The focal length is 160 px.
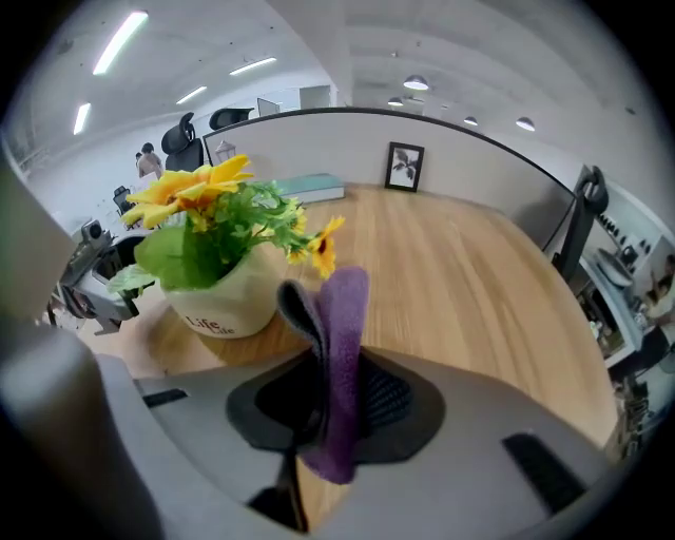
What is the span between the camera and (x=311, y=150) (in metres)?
0.46

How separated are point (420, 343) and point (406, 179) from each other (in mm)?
510

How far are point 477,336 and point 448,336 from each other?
0.141 ft

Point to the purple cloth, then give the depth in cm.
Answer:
[344,348], 8.6 cm

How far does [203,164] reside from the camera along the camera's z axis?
491mm

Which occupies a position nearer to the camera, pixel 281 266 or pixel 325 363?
pixel 325 363

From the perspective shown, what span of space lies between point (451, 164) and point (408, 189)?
0.610 feet

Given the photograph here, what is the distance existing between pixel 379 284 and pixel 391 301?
0.097 feet

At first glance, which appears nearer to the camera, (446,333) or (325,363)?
(325,363)

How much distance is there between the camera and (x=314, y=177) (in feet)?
1.52

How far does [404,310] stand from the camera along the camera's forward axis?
0.18m

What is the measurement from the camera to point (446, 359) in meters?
0.13

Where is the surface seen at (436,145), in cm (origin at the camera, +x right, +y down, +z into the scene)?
(32.2, -39.4, 38.8)

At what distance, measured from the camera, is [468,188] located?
454mm

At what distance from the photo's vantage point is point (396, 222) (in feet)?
1.09

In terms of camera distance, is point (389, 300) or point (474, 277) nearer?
point (389, 300)

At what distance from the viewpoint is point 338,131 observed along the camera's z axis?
41.2 centimetres

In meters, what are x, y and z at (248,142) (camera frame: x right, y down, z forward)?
(-0.321, -0.451, 0.446)
